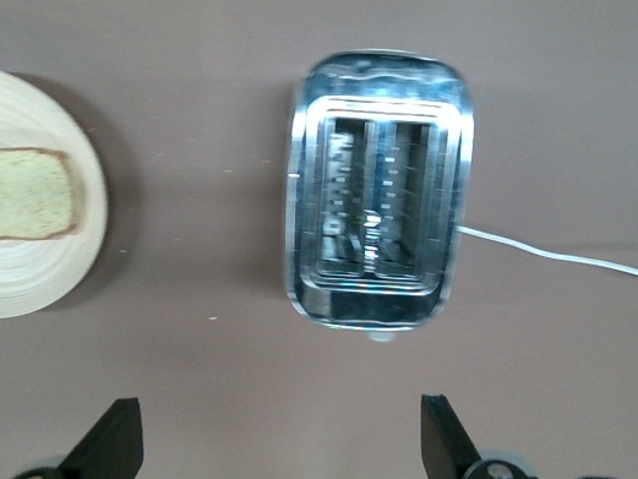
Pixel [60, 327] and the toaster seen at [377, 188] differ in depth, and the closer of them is the toaster seen at [377, 188].
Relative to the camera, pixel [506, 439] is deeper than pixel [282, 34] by 12.5cm.
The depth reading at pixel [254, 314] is 62.6cm.
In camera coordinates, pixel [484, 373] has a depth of 64.8cm.
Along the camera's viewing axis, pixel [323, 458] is 67.7cm out.
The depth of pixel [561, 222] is 60.1cm.
